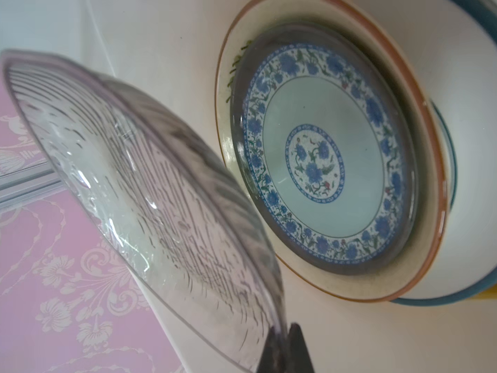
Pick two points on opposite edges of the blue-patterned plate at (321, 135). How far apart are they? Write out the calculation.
True size ≈ 14.0 cm
Opposite edges: (276, 27), (372, 270)
Apparent size = sqrt((372 - 276)^2 + (270 - 27)^2) = 261 px
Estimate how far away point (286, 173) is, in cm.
18.8
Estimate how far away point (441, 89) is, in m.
0.09
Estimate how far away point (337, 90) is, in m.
0.12
